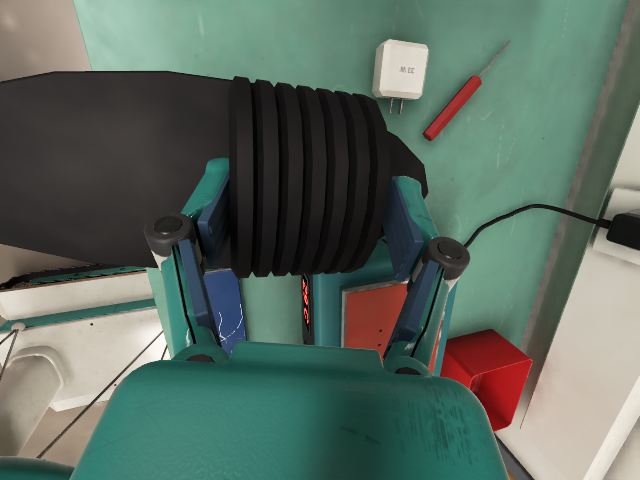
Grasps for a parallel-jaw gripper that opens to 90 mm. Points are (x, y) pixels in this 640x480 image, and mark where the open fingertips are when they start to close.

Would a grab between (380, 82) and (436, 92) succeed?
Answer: No

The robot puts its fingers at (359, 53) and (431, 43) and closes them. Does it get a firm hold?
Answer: Yes

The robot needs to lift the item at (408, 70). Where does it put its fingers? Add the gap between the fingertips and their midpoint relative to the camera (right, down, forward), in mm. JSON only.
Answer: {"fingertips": [[358, 81], [431, 67]], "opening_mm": 89, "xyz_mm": [82, -179, 314]}

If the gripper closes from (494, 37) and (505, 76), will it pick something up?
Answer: No

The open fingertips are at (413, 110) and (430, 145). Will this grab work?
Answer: No

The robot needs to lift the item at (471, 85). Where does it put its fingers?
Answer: [[456, 78], [471, 102]]

